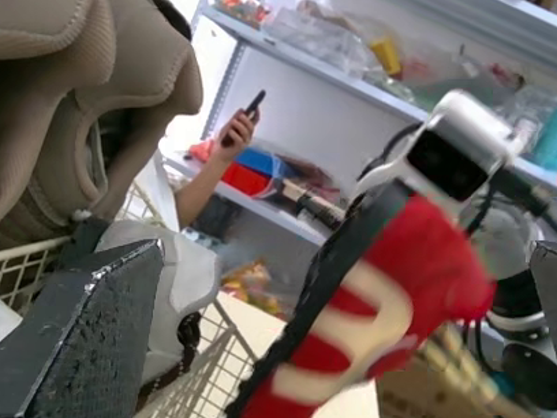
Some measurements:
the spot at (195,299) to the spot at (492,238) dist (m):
0.232
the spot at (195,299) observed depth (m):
0.235
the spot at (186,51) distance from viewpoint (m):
0.242
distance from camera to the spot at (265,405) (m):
0.158
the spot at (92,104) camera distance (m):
0.228
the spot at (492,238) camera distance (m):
0.372
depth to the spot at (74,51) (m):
0.172
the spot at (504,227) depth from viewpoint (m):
0.359
